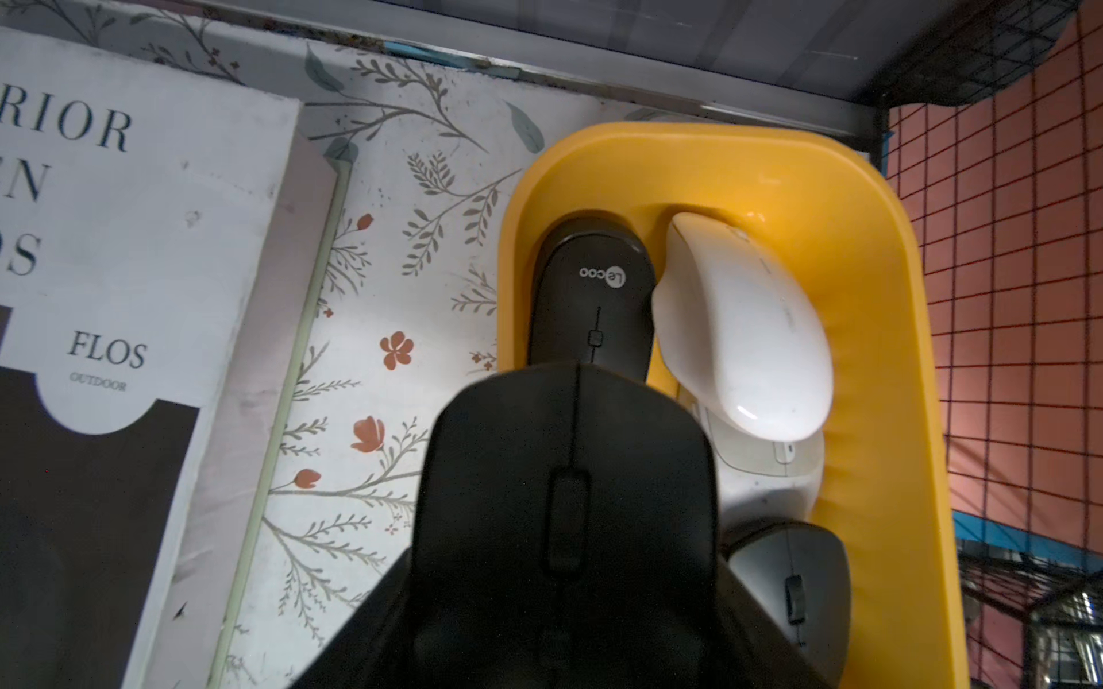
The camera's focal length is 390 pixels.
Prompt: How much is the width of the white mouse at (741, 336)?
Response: roughly 62mm

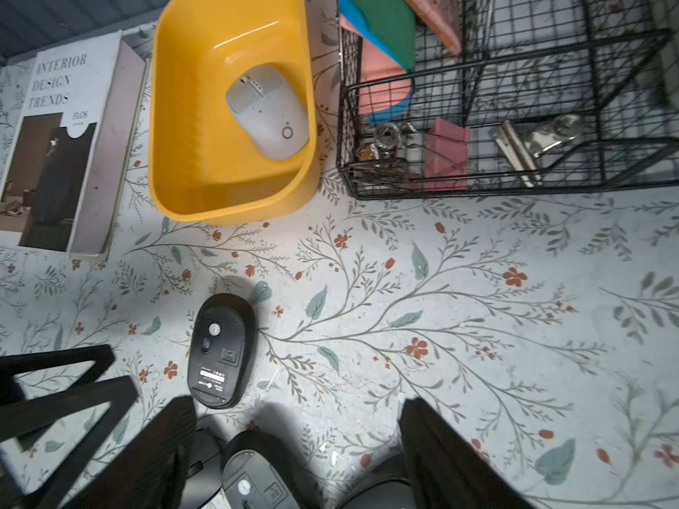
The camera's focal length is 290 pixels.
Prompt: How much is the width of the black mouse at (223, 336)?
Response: roughly 59mm

